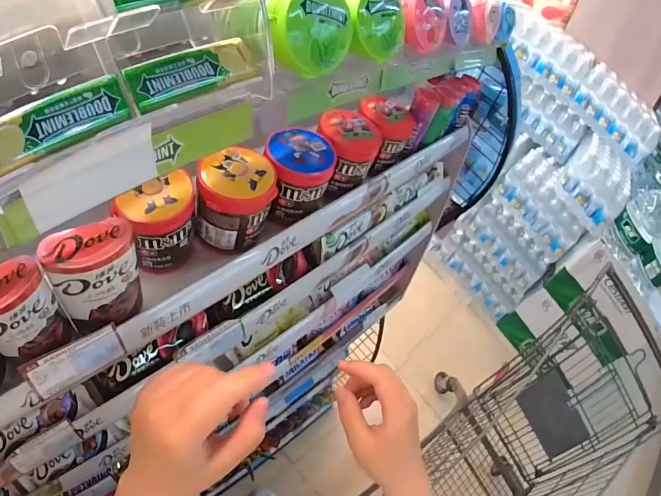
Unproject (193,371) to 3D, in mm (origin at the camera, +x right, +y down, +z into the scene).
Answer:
(-84, 78, 231)

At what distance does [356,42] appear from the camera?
257 millimetres

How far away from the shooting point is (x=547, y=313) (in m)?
1.618

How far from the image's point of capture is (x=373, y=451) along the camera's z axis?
30.4 centimetres

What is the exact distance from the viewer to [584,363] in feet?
4.391

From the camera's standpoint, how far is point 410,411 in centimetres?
31.1

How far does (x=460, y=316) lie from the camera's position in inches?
83.18

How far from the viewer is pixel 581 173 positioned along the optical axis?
4.262 ft

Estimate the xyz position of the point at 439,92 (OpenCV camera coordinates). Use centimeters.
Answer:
(14.0, -18.6, 44.8)

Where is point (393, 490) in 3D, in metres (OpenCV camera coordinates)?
(0.067, 0.209, 0.302)

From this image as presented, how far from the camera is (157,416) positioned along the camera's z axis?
0.202 metres

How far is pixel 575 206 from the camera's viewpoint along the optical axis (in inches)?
55.06

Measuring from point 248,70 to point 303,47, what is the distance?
0.122 feet

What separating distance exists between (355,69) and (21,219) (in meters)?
0.268

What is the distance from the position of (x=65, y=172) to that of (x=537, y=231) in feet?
5.904

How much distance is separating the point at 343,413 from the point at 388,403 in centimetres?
4.0
